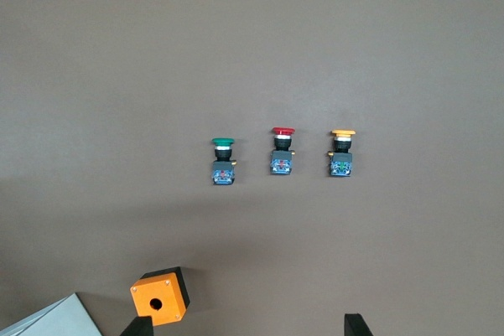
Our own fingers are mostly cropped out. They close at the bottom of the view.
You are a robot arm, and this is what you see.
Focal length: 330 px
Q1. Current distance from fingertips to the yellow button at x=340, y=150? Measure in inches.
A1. About 17.2 inches straight-line.

